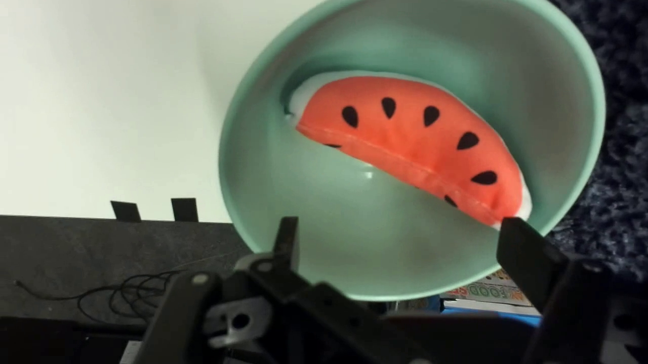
Prompt: How far should the toy near column 415, row 147 move left/right, up/down and forward/back, in the camera's frame, to reach where the bowl near column 329, row 218 is? Give it in m.
Response: left: 0.043 m / down: 0.040 m / forward: 0.037 m

Prompt: Would the toy be narrow enough for fingers opened to 0.1 m?
Response: yes

